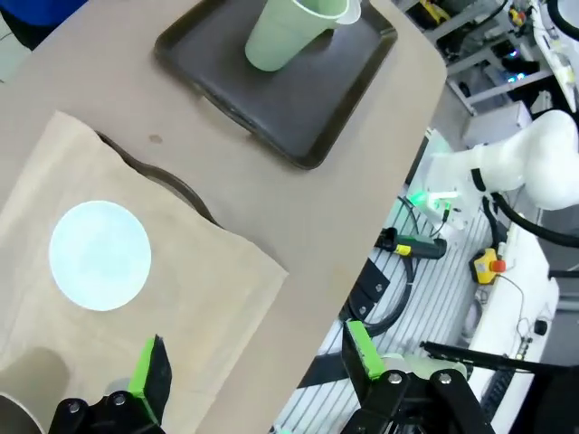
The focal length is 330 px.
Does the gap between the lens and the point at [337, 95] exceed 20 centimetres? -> yes
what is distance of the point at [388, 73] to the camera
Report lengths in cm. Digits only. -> 56.2
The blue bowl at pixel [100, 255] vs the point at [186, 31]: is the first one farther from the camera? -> no
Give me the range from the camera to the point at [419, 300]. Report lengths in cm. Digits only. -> 75.0
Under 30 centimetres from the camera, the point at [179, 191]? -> no
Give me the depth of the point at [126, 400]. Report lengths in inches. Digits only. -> 3.5
